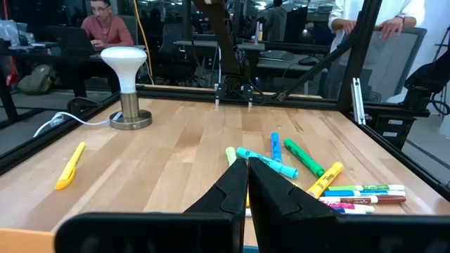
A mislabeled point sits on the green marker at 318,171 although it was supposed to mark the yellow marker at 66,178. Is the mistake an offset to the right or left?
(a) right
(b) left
a

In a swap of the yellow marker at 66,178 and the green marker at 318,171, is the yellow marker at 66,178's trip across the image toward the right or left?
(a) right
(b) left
a

